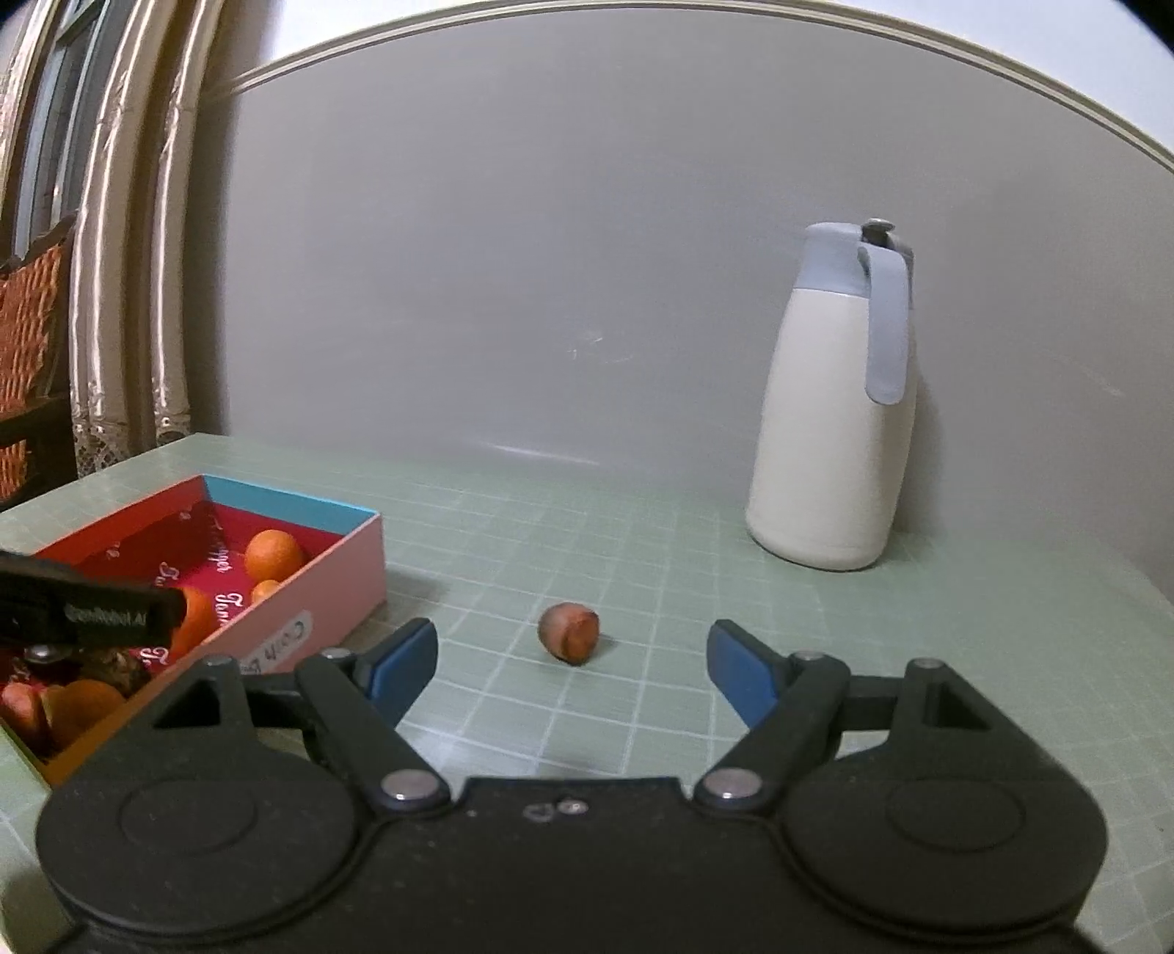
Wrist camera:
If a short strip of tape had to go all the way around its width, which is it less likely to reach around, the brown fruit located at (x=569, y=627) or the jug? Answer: the jug
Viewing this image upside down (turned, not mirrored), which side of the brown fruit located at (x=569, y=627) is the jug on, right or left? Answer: left
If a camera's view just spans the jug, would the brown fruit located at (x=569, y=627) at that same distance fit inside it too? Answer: yes
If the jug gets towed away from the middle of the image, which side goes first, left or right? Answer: right
